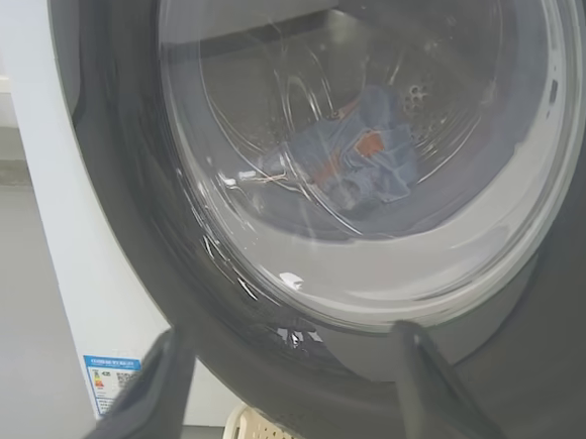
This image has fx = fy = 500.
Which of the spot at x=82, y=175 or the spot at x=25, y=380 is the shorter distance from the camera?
The spot at x=82, y=175

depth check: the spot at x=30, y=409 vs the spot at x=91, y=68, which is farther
The spot at x=30, y=409

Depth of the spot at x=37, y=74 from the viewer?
~44.5cm

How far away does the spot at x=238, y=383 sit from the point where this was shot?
~40.6cm

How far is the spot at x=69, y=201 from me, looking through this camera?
~49.7cm

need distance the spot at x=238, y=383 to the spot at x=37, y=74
~31.9cm

